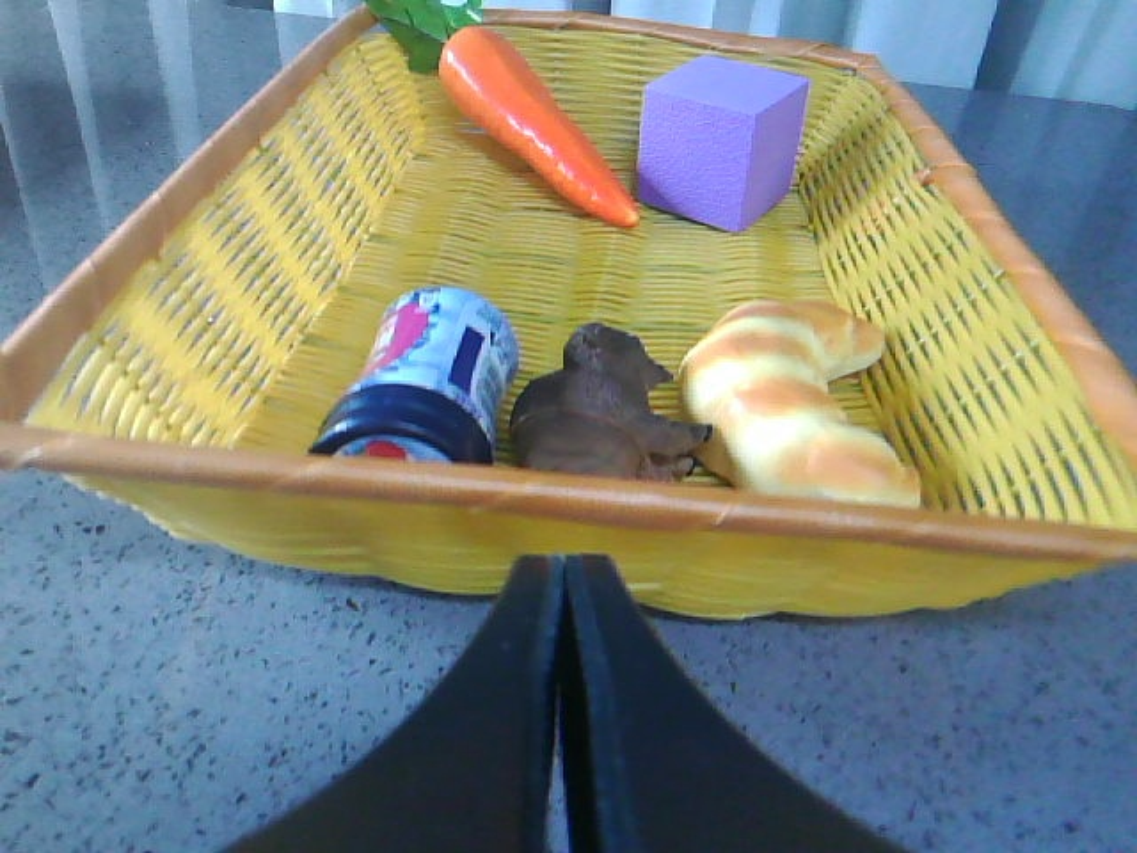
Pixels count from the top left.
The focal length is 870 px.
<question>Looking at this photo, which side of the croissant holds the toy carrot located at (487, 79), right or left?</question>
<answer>left</answer>
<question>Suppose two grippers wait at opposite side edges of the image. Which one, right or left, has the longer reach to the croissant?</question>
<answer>left</answer>
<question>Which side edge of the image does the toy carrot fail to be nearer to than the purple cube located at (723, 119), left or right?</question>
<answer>right</answer>
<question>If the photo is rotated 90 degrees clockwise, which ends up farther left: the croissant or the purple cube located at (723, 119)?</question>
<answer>the croissant</answer>
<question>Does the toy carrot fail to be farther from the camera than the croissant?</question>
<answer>no</answer>
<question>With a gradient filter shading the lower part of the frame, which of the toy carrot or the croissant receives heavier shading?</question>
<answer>the croissant</answer>
